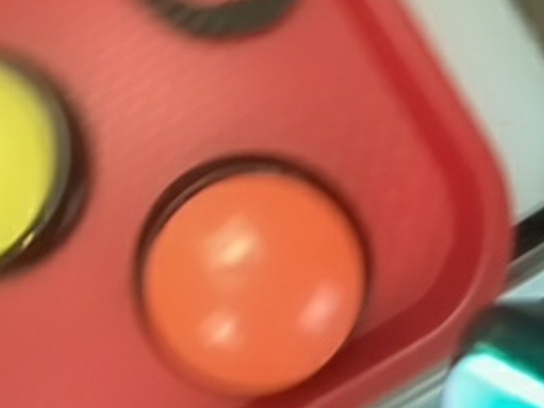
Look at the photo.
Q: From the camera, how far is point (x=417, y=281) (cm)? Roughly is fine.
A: 26 centimeters
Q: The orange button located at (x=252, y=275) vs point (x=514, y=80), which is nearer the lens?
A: the orange button located at (x=252, y=275)
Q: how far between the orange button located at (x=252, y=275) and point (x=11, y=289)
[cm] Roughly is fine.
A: 10 centimeters
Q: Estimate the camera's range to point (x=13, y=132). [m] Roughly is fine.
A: 0.22 meters
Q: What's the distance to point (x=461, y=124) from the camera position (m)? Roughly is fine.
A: 0.25 meters
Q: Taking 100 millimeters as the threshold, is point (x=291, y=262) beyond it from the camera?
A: yes
